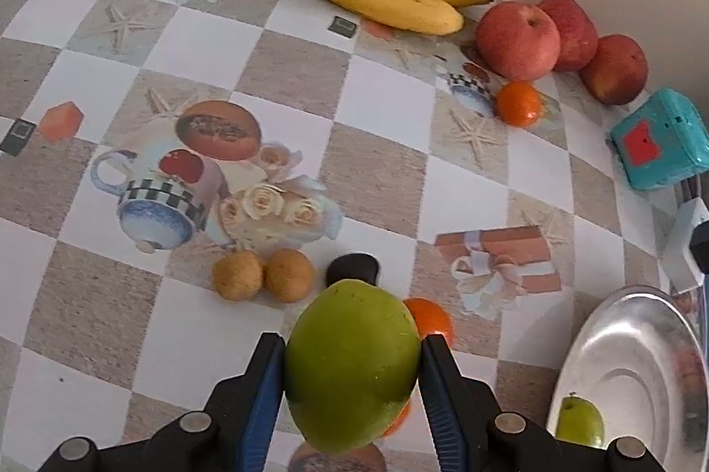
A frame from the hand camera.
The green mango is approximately 37 mm in width.
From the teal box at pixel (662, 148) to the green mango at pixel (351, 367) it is 362 mm.
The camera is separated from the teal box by 293 mm.
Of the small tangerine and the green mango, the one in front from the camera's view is the green mango.
